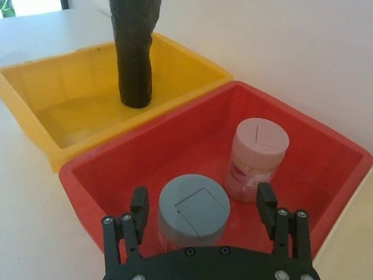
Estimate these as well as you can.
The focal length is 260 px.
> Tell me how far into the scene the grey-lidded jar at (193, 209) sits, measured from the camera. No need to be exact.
18 cm.
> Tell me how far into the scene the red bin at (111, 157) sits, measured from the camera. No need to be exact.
24 cm.
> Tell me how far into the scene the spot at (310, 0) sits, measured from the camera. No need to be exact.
30 cm.
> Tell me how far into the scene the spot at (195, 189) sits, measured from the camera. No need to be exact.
19 cm.
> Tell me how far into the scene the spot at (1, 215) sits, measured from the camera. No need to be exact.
25 cm.
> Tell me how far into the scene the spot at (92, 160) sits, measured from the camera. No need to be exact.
22 cm.
